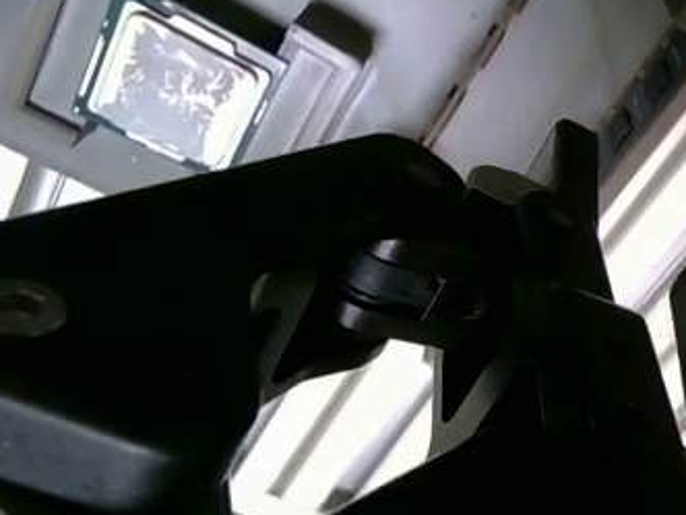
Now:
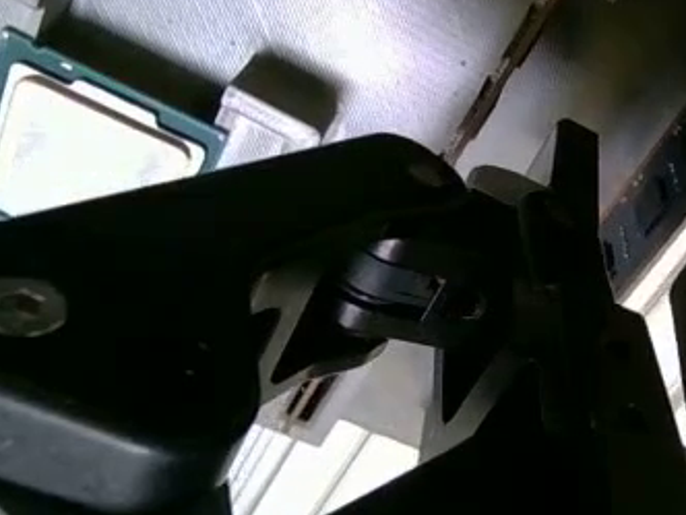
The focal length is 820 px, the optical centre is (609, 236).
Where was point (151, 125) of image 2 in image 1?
[230, 53]
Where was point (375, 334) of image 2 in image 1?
on the gripper
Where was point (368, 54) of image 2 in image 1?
[400, 6]
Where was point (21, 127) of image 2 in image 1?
[129, 51]
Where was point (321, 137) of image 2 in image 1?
[360, 70]
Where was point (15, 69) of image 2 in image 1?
[128, 5]
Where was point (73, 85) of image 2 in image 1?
[171, 20]
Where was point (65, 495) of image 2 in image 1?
on the gripper
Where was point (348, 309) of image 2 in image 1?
on the gripper
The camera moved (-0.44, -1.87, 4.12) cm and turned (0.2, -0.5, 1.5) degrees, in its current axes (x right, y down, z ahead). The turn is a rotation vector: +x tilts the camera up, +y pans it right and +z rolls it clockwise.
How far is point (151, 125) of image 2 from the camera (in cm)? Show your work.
In image 1: (230, 53)
Lens distortion: small
Without the rotation = (230, 53) rotated by (-0.2, 0.5, -1.5) degrees = (234, 67)
Shift in x = 234 − 151 = 83 px
Pixels from centre = 234 − 609 = -375 px
Depth = (focal length × move right − pixels from centre × move ahead) ÷ shift = (820 × (-0.44) − (-375) × 4.12) ÷ 83 = (-360.8 − (-1545)) ÷ 83 = 1184.2 ÷ 83 = 14.3 cm
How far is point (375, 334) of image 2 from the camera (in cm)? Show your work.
In image 1: it moves with the camera, so can't triangulate
Depth by eye ≈ 10.9 cm
